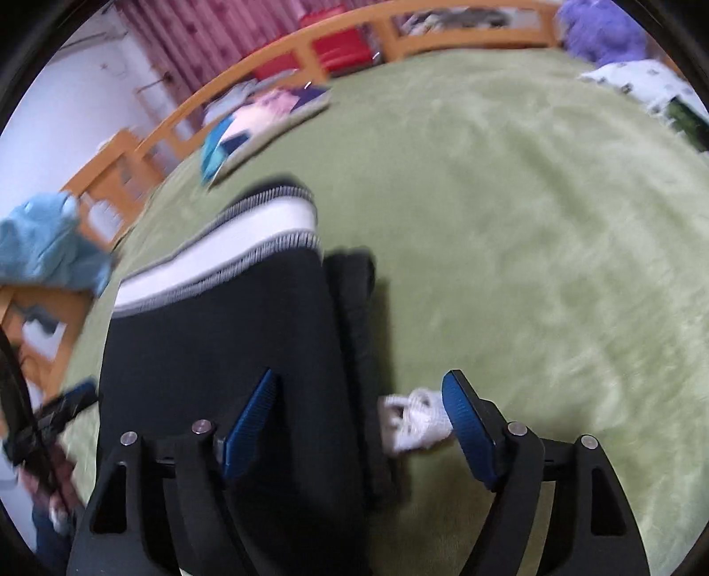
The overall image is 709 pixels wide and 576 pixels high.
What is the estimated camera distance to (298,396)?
10.7 centimetres

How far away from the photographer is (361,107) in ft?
1.517

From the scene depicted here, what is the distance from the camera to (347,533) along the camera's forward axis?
0.077m

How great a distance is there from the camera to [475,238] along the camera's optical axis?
0.186 meters

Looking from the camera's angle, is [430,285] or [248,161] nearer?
[430,285]

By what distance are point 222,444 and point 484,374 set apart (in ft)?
0.420

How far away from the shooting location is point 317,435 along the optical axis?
0.320ft

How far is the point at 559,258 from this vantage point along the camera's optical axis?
0.150 m

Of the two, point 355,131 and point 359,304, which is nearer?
point 359,304

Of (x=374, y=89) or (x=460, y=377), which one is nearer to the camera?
(x=460, y=377)

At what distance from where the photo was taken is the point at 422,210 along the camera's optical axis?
0.223 m

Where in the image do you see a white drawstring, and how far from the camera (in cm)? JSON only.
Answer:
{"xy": [416, 421], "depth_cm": 11.4}

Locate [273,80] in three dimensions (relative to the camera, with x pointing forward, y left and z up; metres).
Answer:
(1.289, 0.571, 1.457)

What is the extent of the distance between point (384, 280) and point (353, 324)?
0.068 metres

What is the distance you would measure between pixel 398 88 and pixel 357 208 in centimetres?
45.9

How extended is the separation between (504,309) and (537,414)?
0.067 m

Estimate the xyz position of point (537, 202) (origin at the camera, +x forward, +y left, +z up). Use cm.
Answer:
(18.1, -14.7, 8.2)

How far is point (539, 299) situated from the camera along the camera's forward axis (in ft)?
0.467
